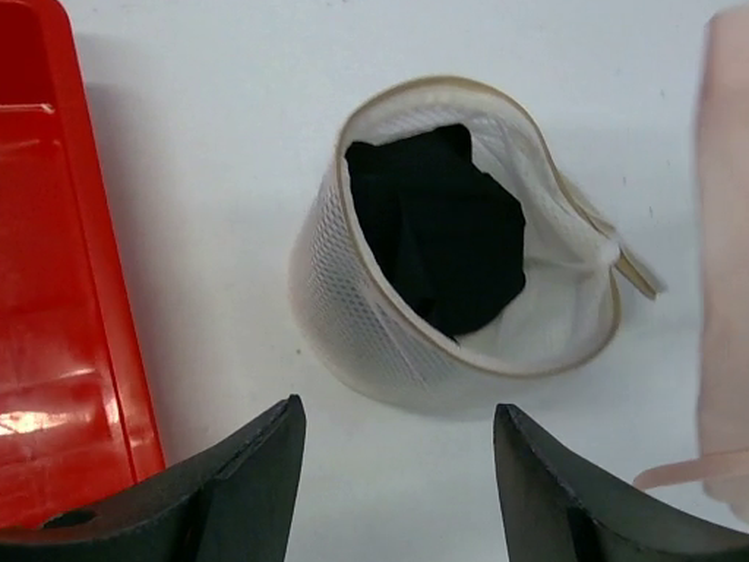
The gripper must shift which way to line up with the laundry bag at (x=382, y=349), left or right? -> Left, I think.
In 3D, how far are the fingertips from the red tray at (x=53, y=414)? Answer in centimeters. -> The red tray at (x=53, y=414) is 25.7cm away.
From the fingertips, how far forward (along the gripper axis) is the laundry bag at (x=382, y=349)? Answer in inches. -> 4.5in along the approach axis.
